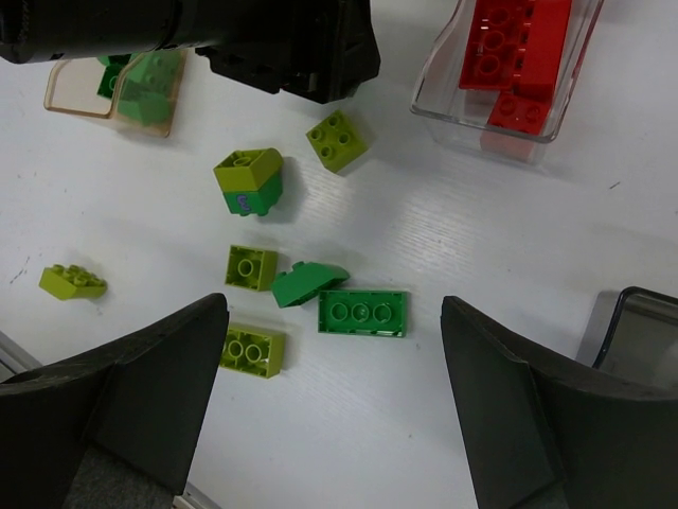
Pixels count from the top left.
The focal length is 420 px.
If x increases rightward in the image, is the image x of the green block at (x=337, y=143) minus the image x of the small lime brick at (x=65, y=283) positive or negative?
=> Positive
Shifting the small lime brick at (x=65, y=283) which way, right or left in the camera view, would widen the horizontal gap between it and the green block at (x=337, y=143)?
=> Left
